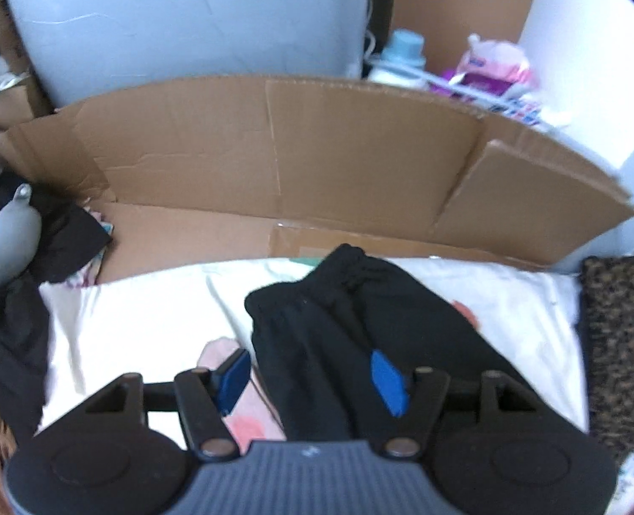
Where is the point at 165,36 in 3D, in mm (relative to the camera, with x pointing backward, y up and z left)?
(-266, 257, 169)

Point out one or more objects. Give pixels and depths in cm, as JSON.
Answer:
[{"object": "cardboard sheet", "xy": [314, 152], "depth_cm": 35.9}, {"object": "black garment", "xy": [356, 321], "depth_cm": 31.7}, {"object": "bottle", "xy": [403, 59], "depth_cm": 27.5}, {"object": "white printed sheet", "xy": [144, 321], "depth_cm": 33.5}]

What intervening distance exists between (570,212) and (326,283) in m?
0.307

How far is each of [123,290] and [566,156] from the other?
1.890 feet

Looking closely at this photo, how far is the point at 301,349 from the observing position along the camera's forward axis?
0.977 feet

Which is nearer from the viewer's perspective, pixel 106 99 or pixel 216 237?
pixel 106 99

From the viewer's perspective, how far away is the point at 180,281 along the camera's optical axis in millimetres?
362

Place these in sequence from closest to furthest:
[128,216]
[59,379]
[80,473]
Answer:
[80,473], [59,379], [128,216]

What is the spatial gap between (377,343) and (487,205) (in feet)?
0.650

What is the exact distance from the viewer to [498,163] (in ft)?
0.862

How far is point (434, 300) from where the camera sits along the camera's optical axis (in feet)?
1.050

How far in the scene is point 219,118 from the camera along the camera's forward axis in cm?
32.8

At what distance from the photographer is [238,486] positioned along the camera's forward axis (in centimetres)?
4.3

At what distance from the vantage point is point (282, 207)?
0.430 m

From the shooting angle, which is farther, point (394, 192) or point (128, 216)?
point (128, 216)

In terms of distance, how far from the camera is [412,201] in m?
0.375

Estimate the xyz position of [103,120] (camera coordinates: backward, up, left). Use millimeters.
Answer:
(-315, 185, 274)

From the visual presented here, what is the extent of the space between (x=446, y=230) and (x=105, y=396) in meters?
0.392
